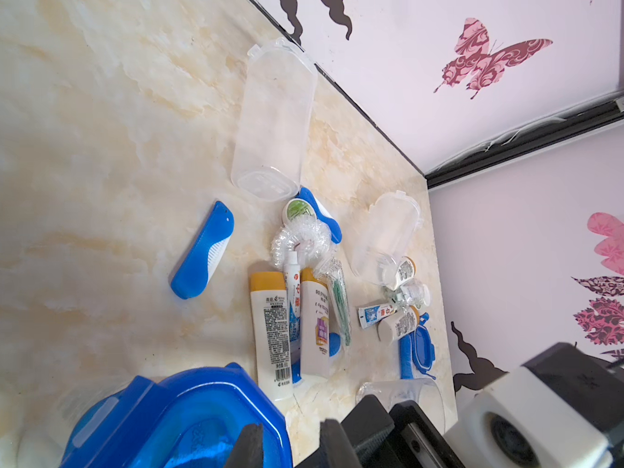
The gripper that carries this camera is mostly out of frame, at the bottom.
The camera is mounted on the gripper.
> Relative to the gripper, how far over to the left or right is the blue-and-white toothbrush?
79 millimetres to the left.
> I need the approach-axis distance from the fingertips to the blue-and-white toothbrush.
194 millimetres.
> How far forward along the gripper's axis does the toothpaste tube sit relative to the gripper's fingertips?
339 millimetres.
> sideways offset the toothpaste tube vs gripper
138 millimetres to the right.
